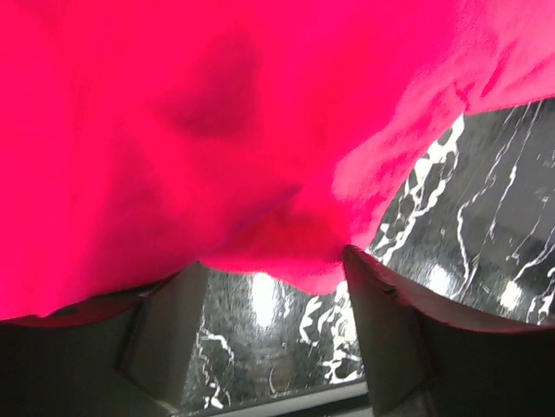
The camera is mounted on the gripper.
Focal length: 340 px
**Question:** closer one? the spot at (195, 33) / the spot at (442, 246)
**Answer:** spot at (195, 33)

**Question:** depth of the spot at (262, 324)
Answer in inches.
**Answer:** 7.2

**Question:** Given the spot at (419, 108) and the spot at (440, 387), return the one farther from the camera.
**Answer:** spot at (419, 108)

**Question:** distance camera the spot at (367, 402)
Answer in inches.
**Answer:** 10.1

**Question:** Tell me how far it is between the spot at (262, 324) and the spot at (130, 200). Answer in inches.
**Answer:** 4.2

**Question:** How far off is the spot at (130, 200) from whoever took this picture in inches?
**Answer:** 4.3

